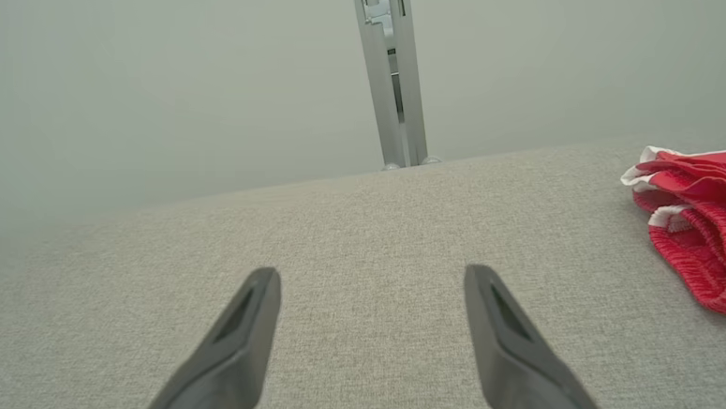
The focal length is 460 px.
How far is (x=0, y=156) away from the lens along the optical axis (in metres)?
0.862

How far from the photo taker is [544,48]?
71.4 cm

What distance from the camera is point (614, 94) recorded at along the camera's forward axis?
73.4 centimetres

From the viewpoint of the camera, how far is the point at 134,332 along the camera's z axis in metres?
0.307

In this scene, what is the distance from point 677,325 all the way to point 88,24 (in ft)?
2.829

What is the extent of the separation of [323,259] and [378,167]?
498 mm

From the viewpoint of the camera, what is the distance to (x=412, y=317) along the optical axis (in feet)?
0.894

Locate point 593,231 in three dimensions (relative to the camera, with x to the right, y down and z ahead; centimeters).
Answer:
(15.8, 1.9, 31.8)

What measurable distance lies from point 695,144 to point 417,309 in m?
0.323

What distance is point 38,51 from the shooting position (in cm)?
76.8

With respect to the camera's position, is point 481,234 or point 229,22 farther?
point 229,22

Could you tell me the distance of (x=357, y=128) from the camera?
79.5cm

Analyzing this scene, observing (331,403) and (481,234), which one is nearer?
(331,403)

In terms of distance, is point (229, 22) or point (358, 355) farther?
point (229, 22)

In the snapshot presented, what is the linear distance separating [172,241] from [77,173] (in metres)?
0.585

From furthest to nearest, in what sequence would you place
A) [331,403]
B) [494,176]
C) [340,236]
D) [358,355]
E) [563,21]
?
[563,21] → [494,176] → [340,236] → [358,355] → [331,403]

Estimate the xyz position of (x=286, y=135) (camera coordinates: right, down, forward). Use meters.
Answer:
(-0.132, -0.117, 0.807)

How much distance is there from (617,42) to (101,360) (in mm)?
762

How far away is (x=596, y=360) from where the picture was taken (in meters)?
0.226

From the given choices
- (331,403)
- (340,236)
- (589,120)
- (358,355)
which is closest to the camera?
(331,403)

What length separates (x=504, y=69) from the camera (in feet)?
2.412

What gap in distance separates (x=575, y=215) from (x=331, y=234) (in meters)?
0.184

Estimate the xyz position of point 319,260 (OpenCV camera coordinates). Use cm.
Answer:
(-3.2, 4.2, 34.3)
